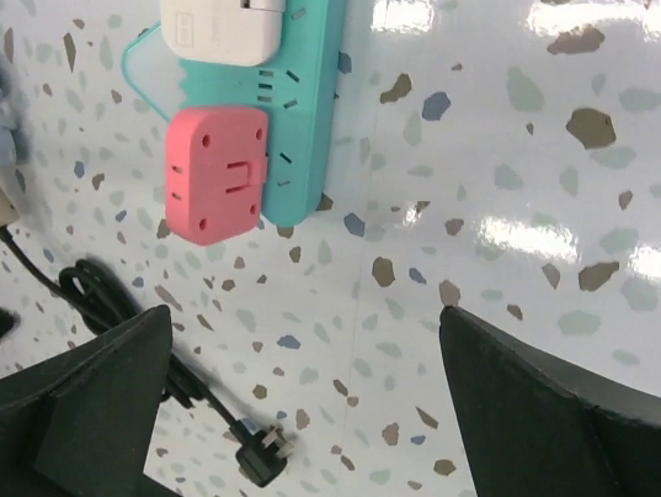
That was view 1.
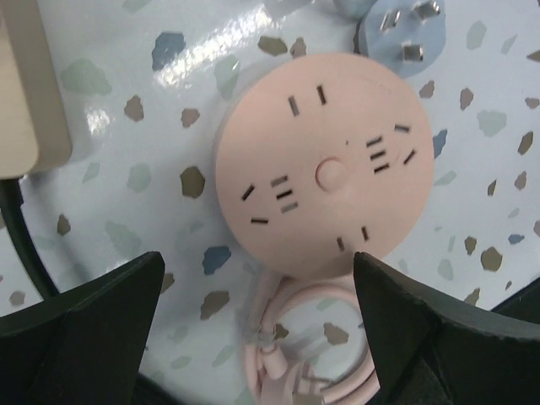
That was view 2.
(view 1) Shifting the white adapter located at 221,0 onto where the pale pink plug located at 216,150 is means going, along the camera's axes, 0.002 m left, 0.068 m down and 0.003 m forward.
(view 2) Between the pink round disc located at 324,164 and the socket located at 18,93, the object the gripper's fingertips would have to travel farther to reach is the socket.
